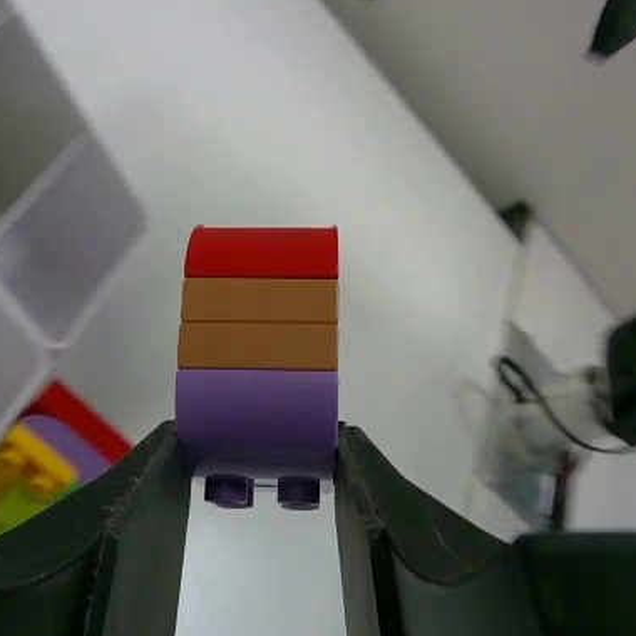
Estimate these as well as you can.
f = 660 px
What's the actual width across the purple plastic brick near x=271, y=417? Around 0.7 in across.
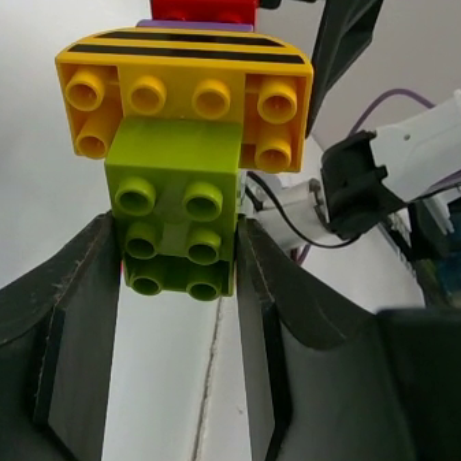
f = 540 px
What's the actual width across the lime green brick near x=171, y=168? Around 1.2 in across.
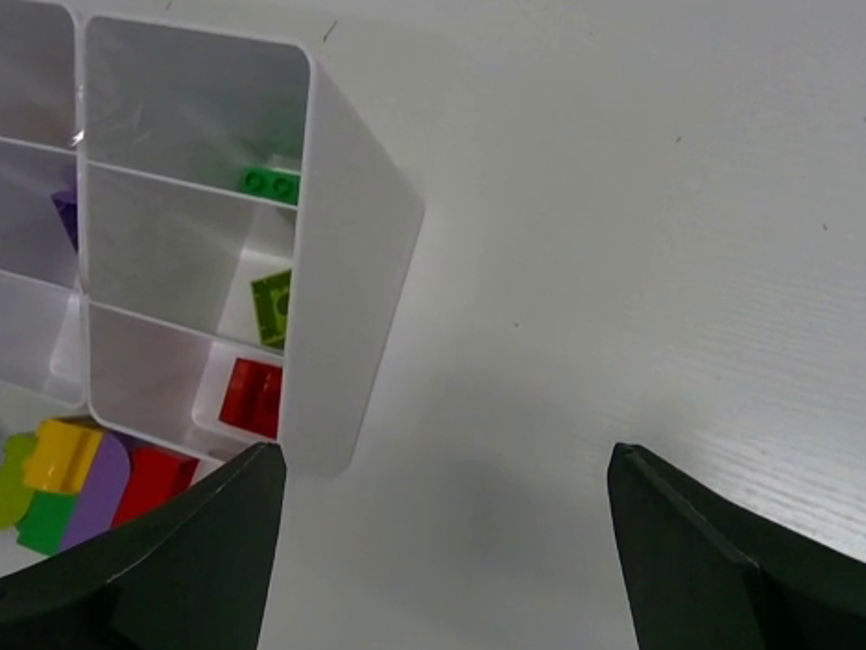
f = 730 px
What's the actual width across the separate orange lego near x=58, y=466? Around 1.0 in across.
